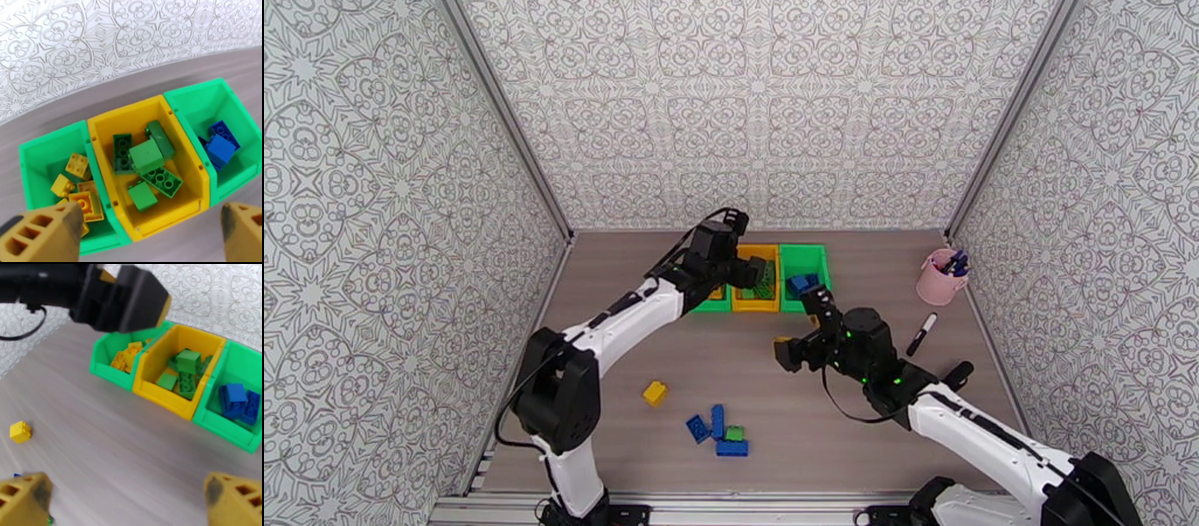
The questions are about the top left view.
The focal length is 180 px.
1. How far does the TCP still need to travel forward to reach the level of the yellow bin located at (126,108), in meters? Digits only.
0.184
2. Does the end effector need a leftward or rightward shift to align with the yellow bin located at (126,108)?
left
